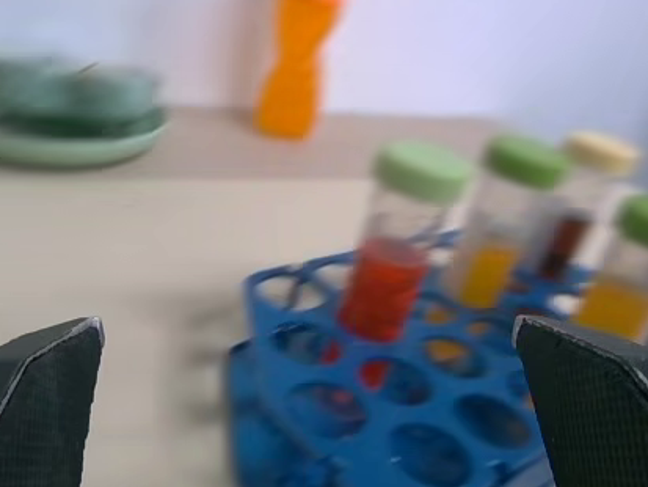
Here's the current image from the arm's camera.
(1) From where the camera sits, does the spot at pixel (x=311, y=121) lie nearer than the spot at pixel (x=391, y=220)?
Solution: no
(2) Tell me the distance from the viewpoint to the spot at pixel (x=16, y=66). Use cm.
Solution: 44.9 cm
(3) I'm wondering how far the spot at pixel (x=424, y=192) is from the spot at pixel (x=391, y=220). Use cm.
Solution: 1.6 cm
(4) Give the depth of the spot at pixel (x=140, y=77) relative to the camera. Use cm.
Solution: 51.0 cm
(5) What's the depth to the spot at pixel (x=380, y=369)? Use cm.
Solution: 24.7 cm
